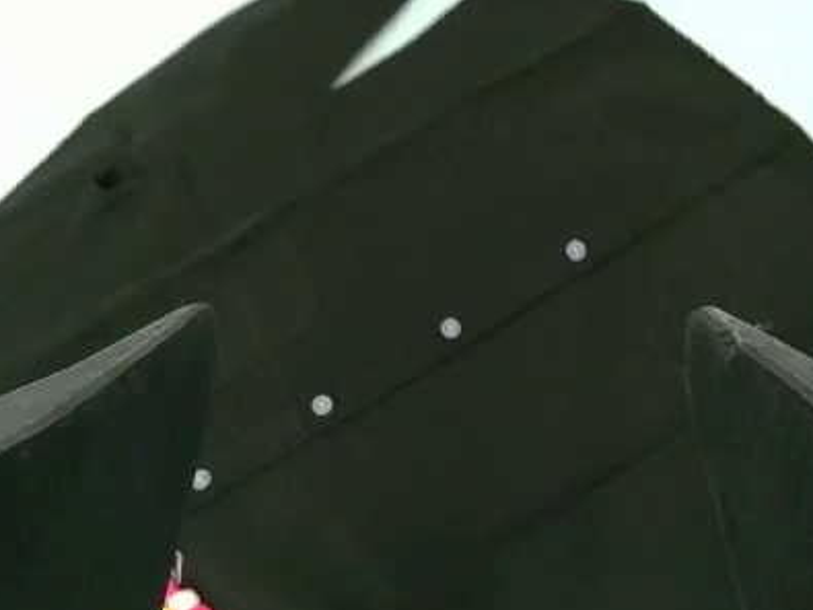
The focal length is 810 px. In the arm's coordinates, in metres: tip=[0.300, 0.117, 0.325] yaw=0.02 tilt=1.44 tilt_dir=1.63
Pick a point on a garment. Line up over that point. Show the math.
Garment: pixel (451, 254)
Going straight down, the gripper lands at: (589, 573)
Offset right in the image ≈ -0.071 m
Offset up in the image ≈ 0.190 m
Image right, in the arm's axes = (cos(yaw), sin(yaw)) = (cos(0.02), sin(0.02)) = (1.000, 0.020)
Image up, in the arm's axes = (-sin(yaw), cos(yaw)) = (-0.020, 1.000)
Move = offset right × image right + offset up × image up = -0.071 × (1.000, 0.020) + 0.190 × (-0.020, 1.000) = (-0.075, 0.189) m
New position = tip + move = (0.300, 0.117) + (-0.075, 0.189) = (0.225, 0.306) m
Length of the move = √((-0.075)² + 0.189²) = 0.203 m
Lined up to begin with (within 0.02 m)? 0.203 ≥ 0.02, so no
